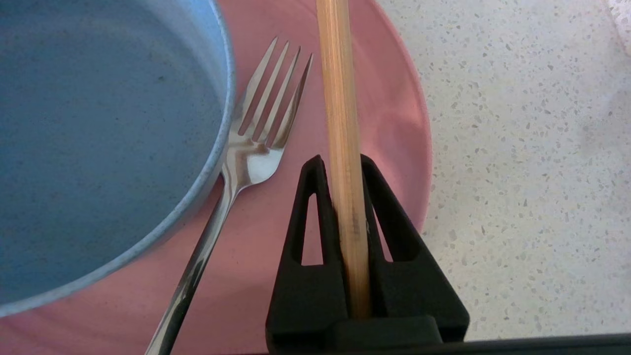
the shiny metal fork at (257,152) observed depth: 0.15 metres
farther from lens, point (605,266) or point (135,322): Point (605,266)
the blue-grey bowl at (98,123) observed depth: 0.13 metres
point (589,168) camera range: 0.20 metres
